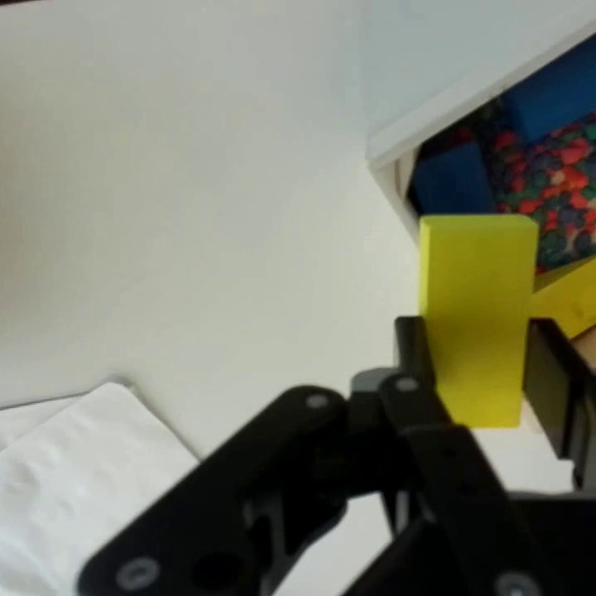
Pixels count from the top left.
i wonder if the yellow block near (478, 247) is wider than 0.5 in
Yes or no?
yes

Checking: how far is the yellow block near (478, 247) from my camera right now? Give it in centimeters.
15

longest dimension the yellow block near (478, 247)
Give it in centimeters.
6

